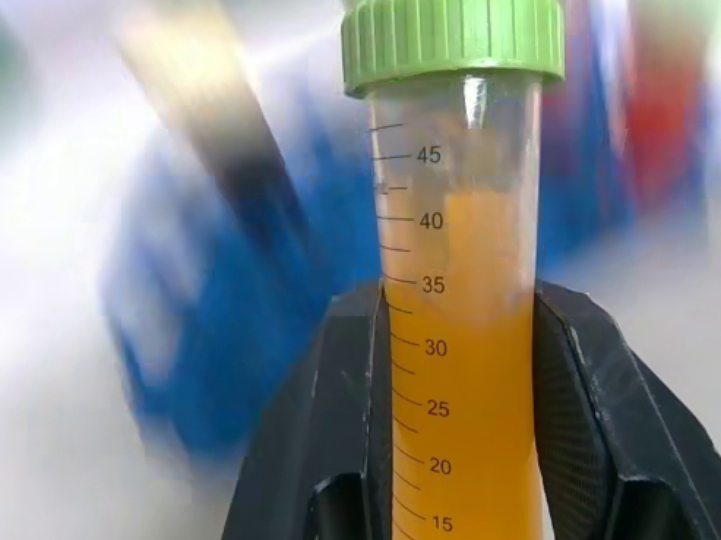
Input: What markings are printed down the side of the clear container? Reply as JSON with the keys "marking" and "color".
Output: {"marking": "numbered measuring scale", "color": "black"}
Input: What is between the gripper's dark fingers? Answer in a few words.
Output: A tube of orange liquid
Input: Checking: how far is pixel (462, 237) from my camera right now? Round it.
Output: 0.08 m
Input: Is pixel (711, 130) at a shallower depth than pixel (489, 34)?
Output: No
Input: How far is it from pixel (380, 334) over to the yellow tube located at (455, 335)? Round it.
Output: 0.01 m
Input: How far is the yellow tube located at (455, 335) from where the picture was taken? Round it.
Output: 0.09 m
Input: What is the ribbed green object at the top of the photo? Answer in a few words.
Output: A screw cap
